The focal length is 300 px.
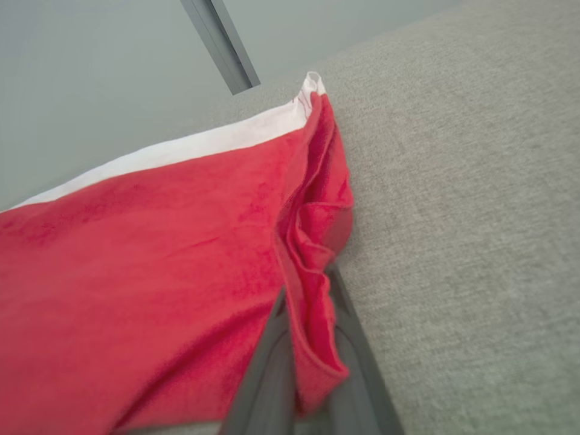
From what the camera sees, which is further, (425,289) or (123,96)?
(123,96)

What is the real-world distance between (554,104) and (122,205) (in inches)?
8.04

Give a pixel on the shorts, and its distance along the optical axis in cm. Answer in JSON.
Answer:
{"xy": [101, 272], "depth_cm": 12.9}

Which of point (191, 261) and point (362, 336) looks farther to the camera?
point (191, 261)

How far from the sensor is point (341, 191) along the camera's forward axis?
11.7 cm

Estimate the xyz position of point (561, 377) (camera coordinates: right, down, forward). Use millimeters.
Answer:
(62, 37, 60)

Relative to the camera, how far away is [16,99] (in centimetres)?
64.7

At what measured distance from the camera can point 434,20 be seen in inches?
9.69

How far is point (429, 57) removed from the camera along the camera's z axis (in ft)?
0.629

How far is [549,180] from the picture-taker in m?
0.094

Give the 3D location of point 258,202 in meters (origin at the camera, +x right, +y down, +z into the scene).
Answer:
(-0.014, -0.006, 0.130)

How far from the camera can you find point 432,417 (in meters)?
0.065

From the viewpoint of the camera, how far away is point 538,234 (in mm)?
84

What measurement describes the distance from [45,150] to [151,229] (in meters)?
0.797

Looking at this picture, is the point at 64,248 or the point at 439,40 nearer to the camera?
the point at 64,248

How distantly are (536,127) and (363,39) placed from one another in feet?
1.776

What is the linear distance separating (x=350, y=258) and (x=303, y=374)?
0.049 m

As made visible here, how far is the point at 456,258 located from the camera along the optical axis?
8.9 cm
